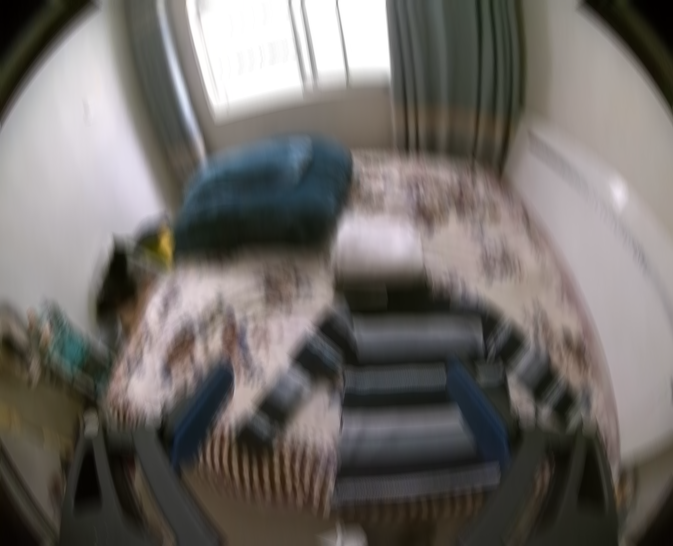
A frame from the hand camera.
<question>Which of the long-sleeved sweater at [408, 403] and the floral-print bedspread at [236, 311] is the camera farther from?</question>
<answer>the floral-print bedspread</answer>
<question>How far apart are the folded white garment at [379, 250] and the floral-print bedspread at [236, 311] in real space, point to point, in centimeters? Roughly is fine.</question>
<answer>approx. 53 centimeters</answer>
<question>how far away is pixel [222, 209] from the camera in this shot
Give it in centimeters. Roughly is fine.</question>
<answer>approx. 98 centimeters</answer>
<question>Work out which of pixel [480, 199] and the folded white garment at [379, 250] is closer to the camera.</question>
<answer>the folded white garment at [379, 250]</answer>
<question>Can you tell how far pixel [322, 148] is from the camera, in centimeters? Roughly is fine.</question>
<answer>approx. 125 centimeters</answer>
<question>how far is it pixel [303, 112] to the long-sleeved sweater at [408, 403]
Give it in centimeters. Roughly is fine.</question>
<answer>approx. 190 centimeters</answer>
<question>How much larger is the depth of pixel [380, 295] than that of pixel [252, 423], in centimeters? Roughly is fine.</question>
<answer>approx. 26 centimeters</answer>
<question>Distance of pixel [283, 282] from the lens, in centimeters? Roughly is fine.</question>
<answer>approx. 92 centimeters</answer>
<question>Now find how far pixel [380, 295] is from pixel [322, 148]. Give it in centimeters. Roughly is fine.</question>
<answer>approx. 91 centimeters</answer>
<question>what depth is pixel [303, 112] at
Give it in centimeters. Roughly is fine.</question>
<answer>approx. 157 centimeters</answer>
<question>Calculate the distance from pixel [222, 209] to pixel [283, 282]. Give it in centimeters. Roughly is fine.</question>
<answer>approx. 43 centimeters</answer>
